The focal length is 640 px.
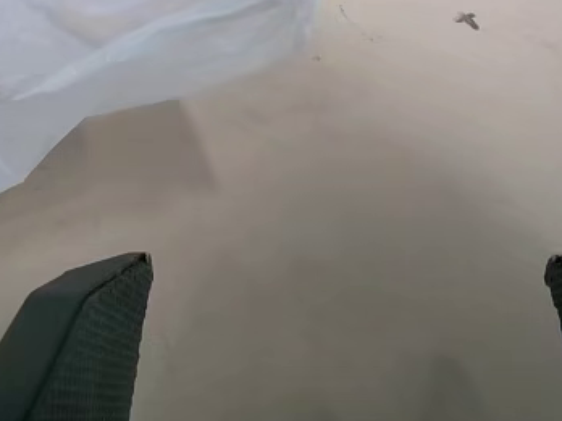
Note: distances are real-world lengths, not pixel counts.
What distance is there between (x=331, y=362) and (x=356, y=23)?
0.106 meters

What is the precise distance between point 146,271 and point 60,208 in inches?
1.39

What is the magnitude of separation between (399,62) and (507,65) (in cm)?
3.0

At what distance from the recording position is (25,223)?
0.128 meters

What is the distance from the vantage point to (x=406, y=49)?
176mm

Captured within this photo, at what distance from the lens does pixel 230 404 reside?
104 millimetres

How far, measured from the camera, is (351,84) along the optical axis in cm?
16.4

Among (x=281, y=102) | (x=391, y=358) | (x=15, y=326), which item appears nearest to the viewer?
(x=15, y=326)

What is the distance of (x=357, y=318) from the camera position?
11.7cm

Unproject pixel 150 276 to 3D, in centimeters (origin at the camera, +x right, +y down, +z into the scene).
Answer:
(-2.2, 1.2, 11.1)

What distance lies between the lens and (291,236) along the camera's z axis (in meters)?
0.131

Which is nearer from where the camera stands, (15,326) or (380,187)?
(15,326)

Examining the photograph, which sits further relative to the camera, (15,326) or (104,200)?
(104,200)

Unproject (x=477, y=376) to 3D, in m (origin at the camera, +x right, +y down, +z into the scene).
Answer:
(0.034, 0.028, 0.108)

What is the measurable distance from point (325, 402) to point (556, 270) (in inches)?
1.67

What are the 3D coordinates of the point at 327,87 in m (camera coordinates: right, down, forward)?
(0.012, -0.031, 0.162)

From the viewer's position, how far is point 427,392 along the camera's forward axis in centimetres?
10.7

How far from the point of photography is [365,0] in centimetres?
19.0

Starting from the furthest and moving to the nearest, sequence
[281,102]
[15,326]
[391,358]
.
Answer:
[281,102]
[391,358]
[15,326]

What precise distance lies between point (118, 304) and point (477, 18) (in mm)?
145

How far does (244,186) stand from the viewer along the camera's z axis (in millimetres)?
139

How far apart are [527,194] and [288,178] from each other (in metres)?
0.053
